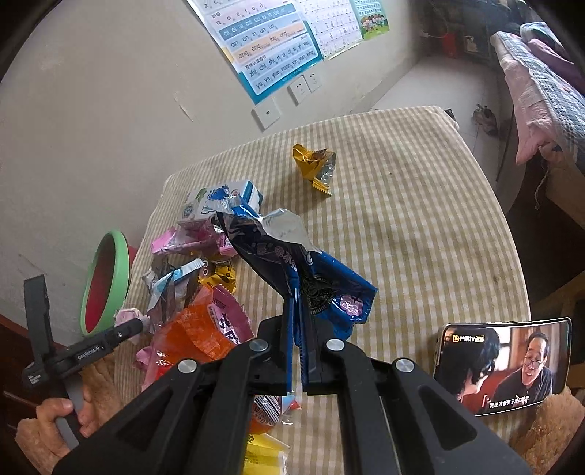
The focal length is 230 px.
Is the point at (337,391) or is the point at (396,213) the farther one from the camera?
point at (396,213)
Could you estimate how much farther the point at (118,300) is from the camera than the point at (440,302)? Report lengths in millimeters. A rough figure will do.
144
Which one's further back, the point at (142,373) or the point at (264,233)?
point at (142,373)
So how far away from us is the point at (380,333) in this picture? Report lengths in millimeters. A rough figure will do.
158
